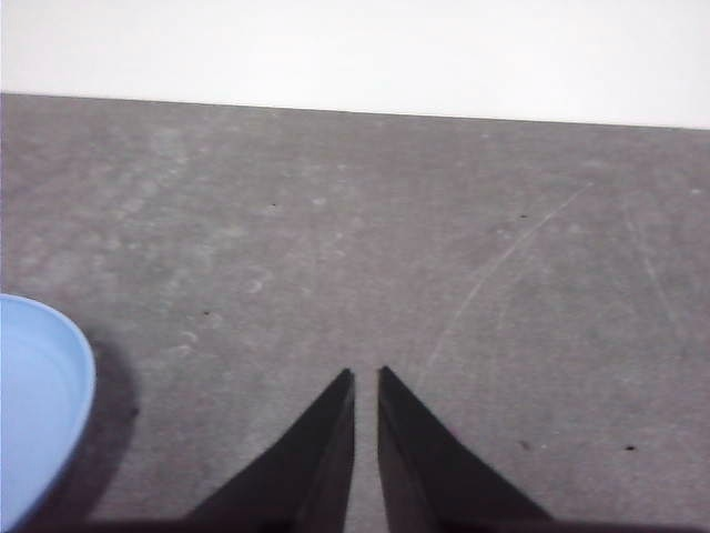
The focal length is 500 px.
How far forward is the blue plate located at (x=48, y=376), measured from the fingertips along where the gripper points? I need it in inches. Reply in plain English. -> Estimated 4.7 inches.
How big is the sideways gap from the hand to the blue plate located at (x=48, y=376), and which way? I need it in inches. Reply in plain English. -> Best guess: 6.5 inches left.
